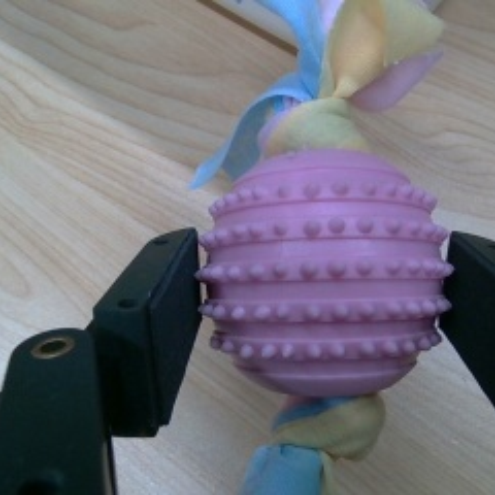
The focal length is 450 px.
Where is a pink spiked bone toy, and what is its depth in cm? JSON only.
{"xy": [324, 273], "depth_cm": 7.8}
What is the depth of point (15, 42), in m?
0.214
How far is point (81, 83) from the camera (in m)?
0.206
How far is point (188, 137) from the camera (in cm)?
19.6
